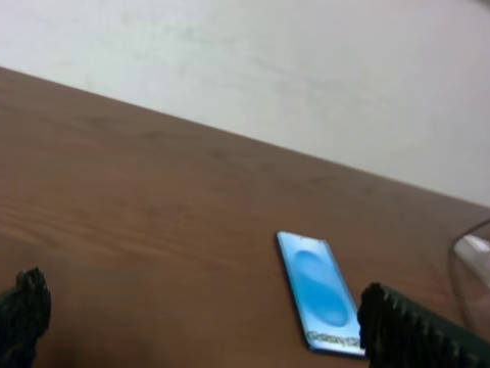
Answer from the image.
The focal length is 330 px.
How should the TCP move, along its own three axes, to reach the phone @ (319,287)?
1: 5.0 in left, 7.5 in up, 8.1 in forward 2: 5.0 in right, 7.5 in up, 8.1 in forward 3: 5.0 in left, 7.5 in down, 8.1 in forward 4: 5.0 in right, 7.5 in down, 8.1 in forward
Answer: 4
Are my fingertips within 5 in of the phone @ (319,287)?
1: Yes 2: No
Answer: 2
